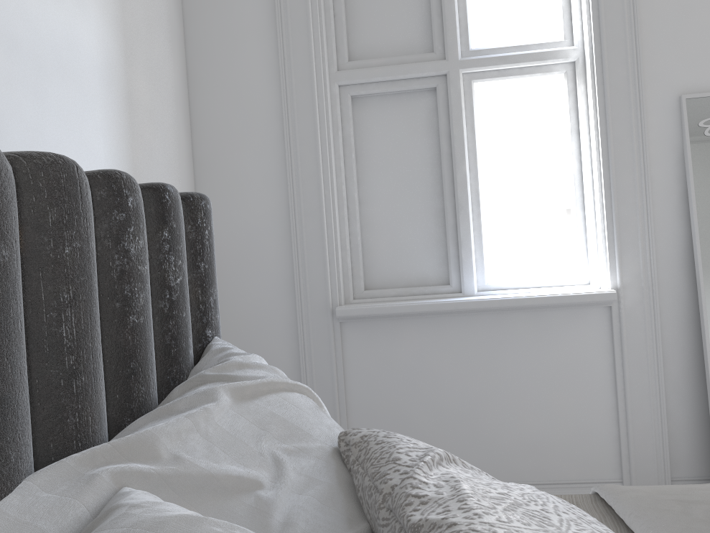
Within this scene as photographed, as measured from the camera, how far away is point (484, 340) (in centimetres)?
257

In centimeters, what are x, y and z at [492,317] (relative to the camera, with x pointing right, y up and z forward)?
(55, -21, 256)

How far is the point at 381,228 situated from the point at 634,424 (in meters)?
1.28

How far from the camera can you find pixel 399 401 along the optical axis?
2608mm

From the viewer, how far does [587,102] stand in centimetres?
257

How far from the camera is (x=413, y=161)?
2735 millimetres

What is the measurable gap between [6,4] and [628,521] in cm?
171

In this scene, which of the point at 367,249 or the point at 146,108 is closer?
the point at 146,108

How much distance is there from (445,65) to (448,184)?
490 millimetres

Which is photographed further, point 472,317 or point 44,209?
point 472,317

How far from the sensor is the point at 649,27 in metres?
2.48

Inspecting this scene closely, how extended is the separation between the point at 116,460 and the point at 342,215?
199 cm

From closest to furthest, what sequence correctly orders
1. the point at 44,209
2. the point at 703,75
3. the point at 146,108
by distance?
the point at 44,209
the point at 146,108
the point at 703,75

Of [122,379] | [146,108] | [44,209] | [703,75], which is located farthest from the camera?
[703,75]

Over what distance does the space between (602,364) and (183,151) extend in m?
1.88

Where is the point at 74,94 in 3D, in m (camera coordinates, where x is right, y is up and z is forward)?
(-0.79, 0.48, 1.79)

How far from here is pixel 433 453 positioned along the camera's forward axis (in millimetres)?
890

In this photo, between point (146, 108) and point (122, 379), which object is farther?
point (146, 108)

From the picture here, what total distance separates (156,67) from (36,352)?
187 centimetres

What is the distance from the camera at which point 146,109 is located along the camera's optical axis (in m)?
2.26

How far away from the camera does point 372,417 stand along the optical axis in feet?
8.60

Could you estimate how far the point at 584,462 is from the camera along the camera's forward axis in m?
2.53

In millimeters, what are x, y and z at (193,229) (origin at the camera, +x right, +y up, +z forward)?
(-319, 73, 1254)
